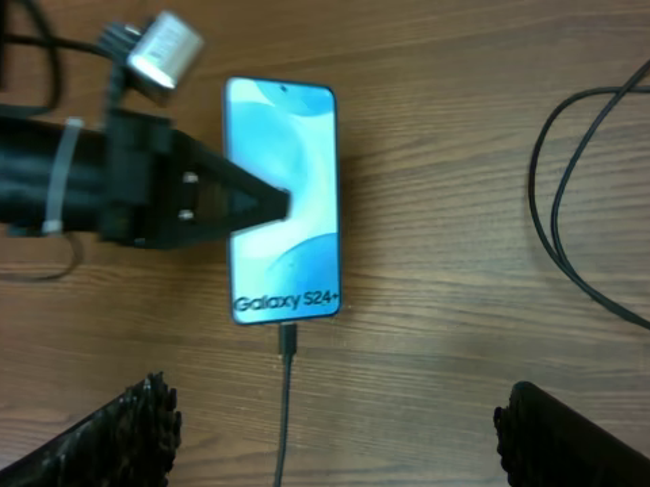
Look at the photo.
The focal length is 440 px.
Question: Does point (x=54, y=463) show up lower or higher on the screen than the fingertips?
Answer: lower

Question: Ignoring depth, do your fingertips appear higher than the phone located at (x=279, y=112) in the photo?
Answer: no

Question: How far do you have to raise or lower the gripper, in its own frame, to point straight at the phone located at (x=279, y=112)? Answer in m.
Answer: up 0.030 metres

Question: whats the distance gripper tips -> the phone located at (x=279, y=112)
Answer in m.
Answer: 0.226 metres

